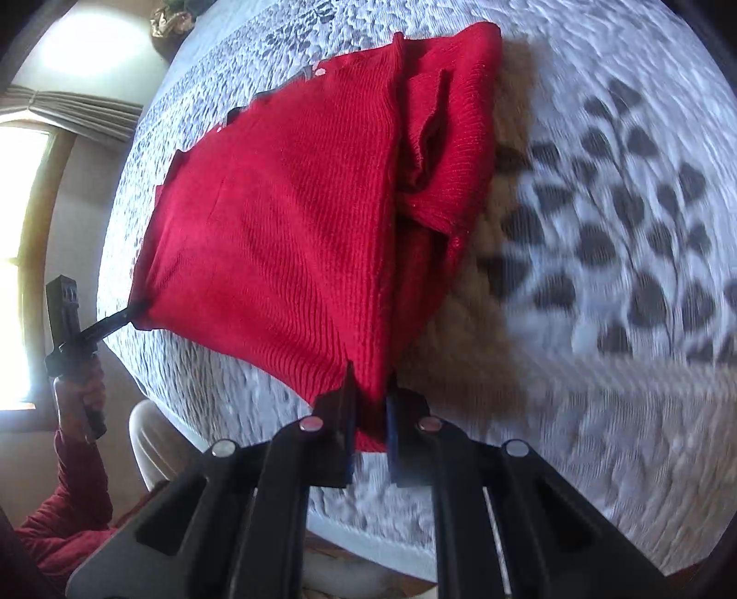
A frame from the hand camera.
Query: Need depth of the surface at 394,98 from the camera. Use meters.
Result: 0.133
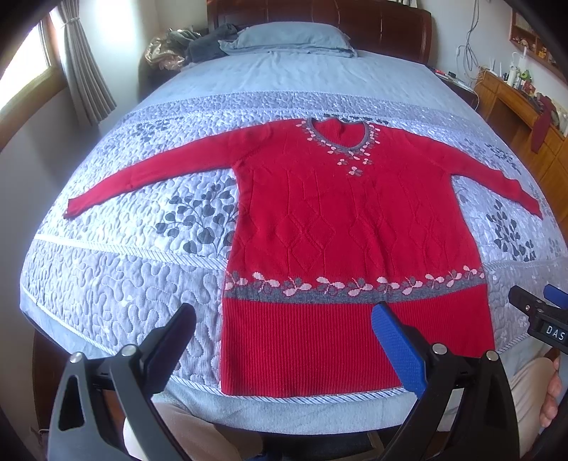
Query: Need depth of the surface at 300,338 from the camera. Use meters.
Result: 0.225
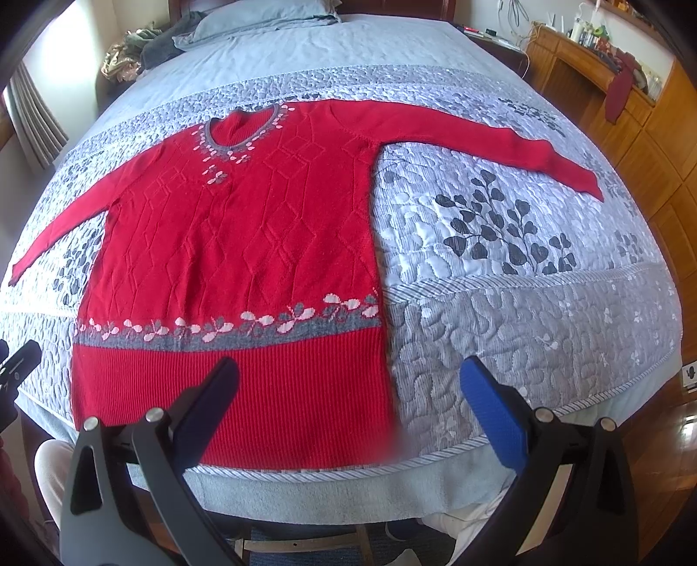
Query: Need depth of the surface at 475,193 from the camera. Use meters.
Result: 0.301
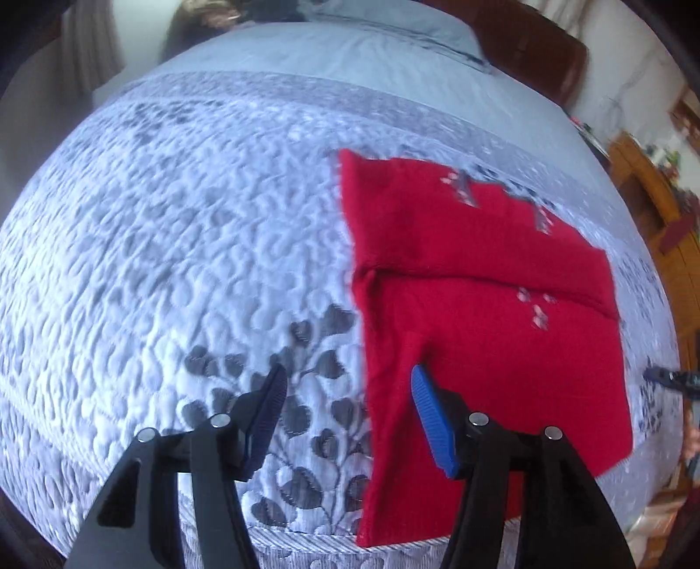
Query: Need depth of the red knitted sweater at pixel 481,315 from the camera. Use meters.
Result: 0.230
